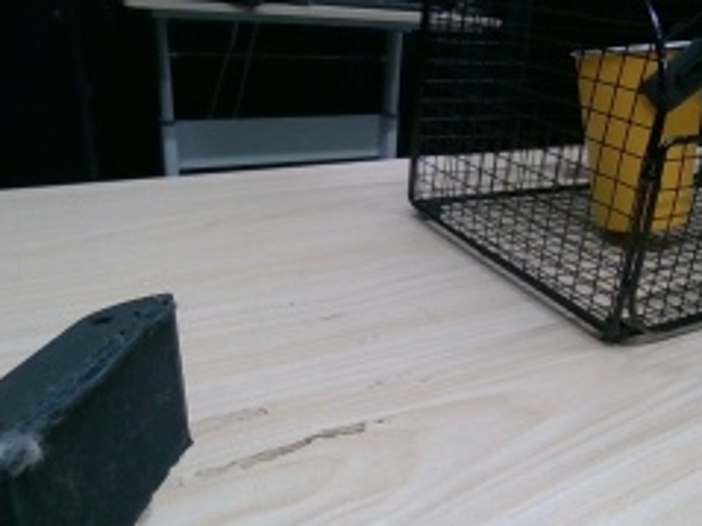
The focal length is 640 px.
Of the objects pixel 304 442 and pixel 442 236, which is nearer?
pixel 304 442

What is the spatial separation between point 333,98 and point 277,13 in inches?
28.01

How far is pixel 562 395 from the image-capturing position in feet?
0.851

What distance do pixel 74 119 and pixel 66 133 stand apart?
0.050m

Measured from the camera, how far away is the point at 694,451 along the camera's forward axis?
225mm

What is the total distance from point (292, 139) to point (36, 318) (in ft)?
5.908

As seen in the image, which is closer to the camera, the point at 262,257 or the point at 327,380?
the point at 327,380

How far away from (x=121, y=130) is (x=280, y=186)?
5.884 ft

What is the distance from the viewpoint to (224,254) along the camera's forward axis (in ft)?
1.262

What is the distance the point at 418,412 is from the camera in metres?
0.248

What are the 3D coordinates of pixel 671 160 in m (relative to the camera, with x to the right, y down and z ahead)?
(0.197, -0.063, 0.373)

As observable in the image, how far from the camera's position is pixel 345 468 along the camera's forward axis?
21.9cm

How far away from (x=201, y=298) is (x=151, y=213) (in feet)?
0.426

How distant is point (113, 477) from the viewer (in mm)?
76

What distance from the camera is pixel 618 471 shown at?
21.6 cm

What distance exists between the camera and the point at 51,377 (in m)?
0.072

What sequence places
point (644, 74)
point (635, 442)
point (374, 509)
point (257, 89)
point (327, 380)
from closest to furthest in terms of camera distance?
point (374, 509) < point (635, 442) < point (327, 380) < point (644, 74) < point (257, 89)

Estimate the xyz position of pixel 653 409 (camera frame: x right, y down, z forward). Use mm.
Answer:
(125, 61, 250)

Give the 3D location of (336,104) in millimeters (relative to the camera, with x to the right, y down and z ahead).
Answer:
(-49, -616, 2517)

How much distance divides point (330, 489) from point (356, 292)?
5.80 inches

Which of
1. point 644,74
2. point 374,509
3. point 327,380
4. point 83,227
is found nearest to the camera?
point 374,509

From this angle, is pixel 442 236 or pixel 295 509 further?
pixel 442 236

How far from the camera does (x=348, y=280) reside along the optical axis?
35.7cm
